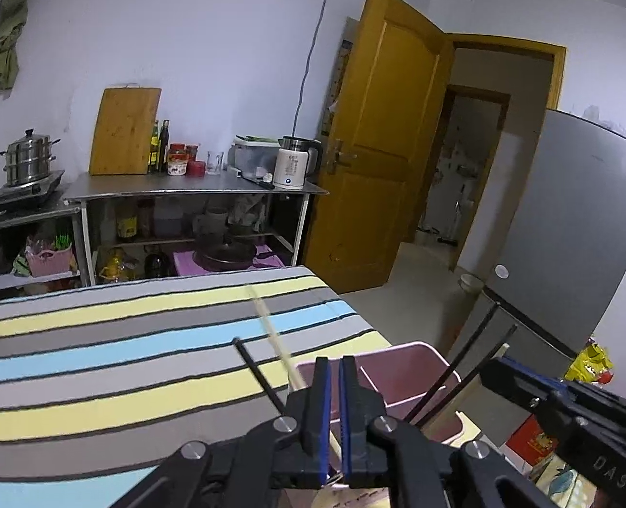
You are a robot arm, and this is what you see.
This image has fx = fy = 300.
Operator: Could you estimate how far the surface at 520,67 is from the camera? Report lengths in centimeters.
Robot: approx. 186 centimeters
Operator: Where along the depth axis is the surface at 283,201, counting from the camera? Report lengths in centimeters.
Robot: approx. 168 centimeters
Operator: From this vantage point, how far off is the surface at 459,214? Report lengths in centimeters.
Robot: approx. 367 centimeters
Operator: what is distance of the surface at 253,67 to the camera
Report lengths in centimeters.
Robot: approx. 133 centimeters
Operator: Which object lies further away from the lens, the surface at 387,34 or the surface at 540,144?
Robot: the surface at 387,34
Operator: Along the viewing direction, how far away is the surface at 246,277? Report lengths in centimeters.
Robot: approx. 59 centimeters
